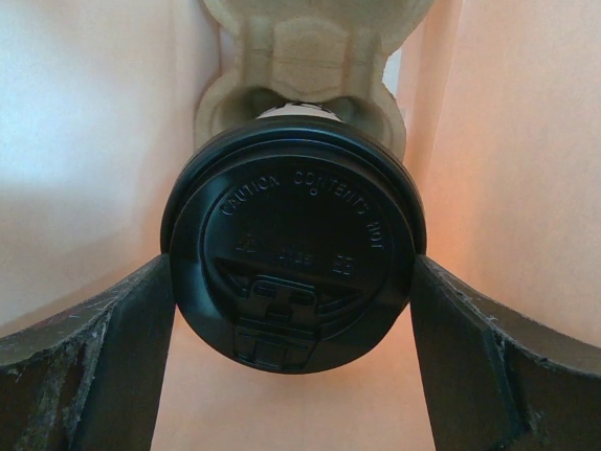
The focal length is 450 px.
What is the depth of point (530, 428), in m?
0.072
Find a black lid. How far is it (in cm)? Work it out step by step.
Position in the image: (292, 222)
Opposite edges: (247, 364), (333, 122)
Span in the image = sqrt((333 - 247)^2 + (364 - 122)^2) = 257 px
Actual span: about 8.2 cm
Distance = focal length * actual span / span in the image = 450 * 8.2 / 257 = 14.4 cm
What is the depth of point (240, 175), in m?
0.131
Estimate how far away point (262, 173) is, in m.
0.131
